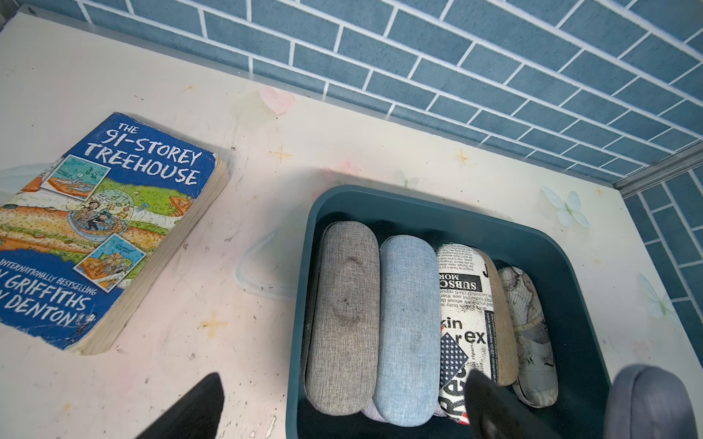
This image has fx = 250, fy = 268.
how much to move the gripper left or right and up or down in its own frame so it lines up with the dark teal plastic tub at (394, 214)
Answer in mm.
right by 61 / down by 28

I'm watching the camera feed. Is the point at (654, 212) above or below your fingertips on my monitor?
above

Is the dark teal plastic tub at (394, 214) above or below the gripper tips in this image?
above

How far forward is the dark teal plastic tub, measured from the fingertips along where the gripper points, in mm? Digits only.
214

